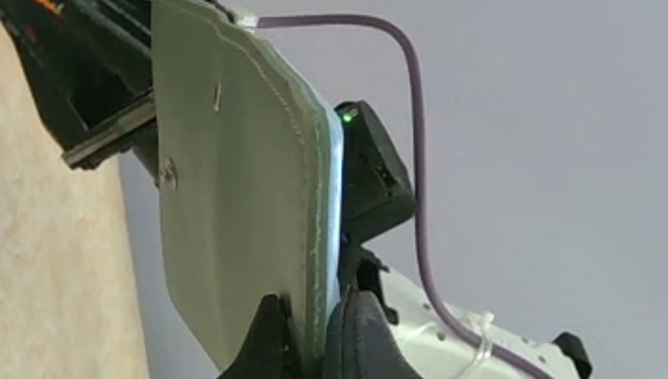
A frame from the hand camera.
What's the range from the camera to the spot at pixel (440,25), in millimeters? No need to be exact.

953

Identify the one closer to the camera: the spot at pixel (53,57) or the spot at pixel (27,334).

spot at pixel (53,57)

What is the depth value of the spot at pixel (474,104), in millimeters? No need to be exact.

961

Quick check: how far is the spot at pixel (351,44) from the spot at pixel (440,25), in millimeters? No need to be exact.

105

